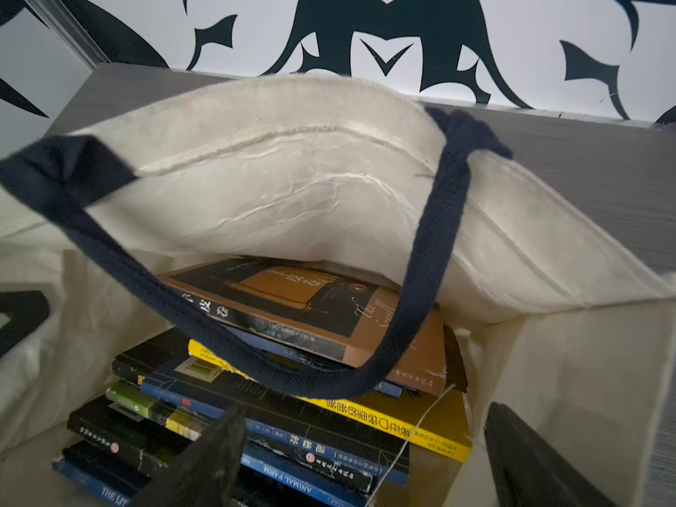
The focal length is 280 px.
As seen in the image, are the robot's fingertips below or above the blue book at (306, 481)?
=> Above.
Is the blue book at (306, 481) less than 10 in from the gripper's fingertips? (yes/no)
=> Yes.
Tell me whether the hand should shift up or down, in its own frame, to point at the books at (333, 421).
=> Down.
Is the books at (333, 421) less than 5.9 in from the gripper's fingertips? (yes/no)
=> Yes.
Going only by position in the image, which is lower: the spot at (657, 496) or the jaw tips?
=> The spot at (657, 496).
